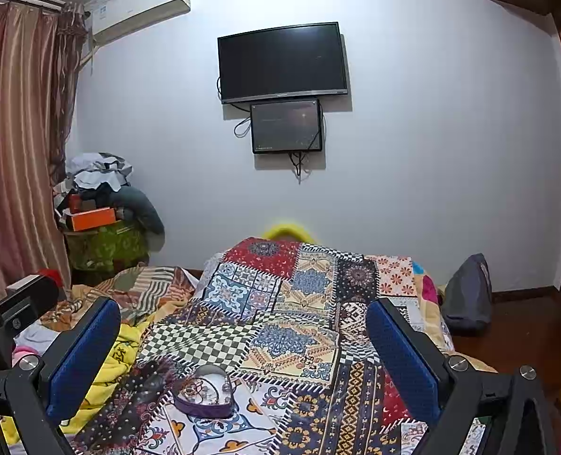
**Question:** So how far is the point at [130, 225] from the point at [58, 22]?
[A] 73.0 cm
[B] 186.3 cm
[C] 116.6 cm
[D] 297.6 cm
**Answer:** B

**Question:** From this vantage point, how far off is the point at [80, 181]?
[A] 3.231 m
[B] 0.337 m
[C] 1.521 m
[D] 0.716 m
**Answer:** C

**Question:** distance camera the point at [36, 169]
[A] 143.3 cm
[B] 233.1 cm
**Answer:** A

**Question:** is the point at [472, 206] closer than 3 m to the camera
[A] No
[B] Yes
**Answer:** B

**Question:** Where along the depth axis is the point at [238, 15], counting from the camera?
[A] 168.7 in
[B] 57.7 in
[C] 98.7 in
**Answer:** B

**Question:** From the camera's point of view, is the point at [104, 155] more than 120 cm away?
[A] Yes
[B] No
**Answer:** A

